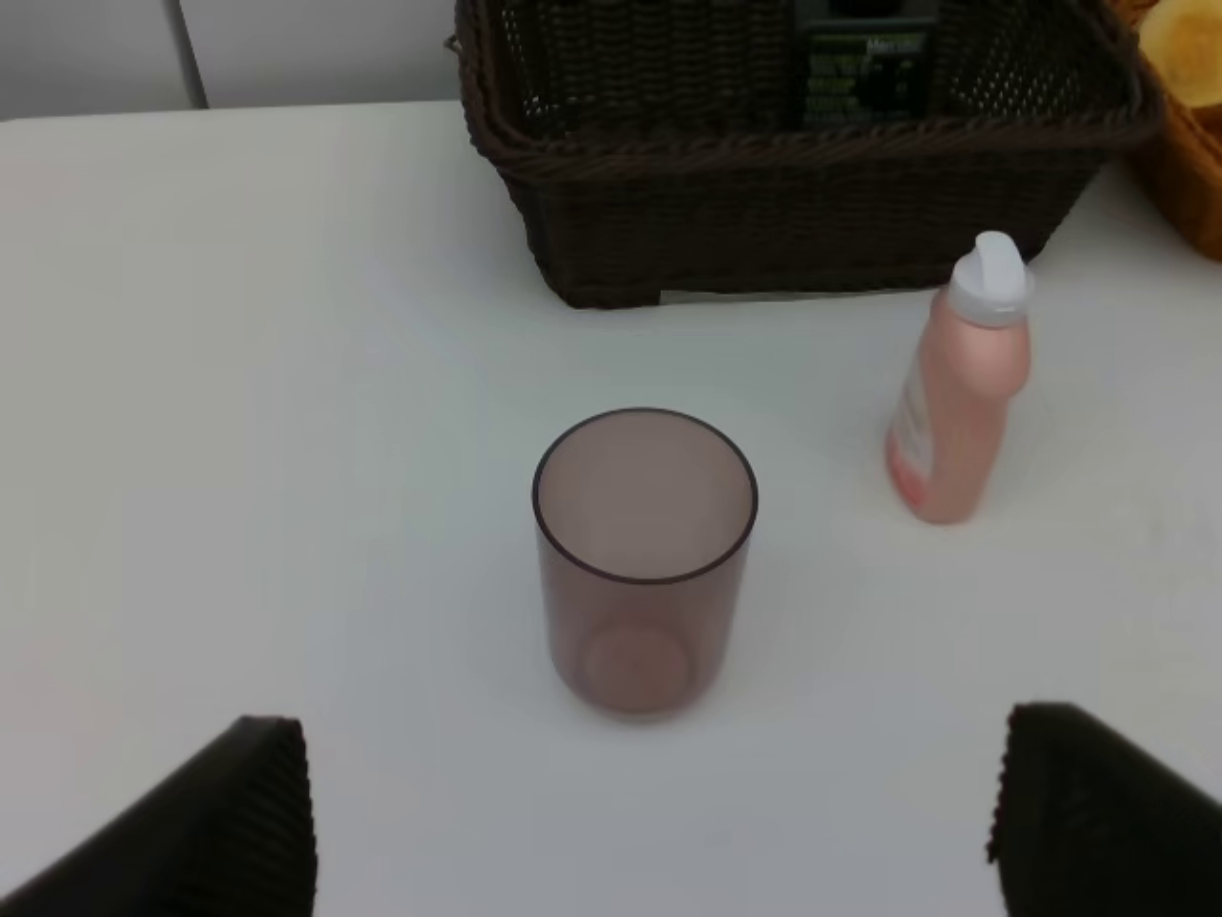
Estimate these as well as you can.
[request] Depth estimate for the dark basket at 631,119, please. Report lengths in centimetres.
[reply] Its depth is about 64.3 centimetres.
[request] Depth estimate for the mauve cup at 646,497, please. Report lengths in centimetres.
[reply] Its depth is about 40.0 centimetres.
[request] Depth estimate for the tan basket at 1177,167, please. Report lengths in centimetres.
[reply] Its depth is about 58.3 centimetres.
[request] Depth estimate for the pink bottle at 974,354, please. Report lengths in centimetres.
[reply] Its depth is about 41.3 centimetres.
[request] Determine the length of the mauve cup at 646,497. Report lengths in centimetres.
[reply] About 10.7 centimetres, I think.
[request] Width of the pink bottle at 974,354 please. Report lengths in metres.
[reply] About 0.041 metres, judging by the image.
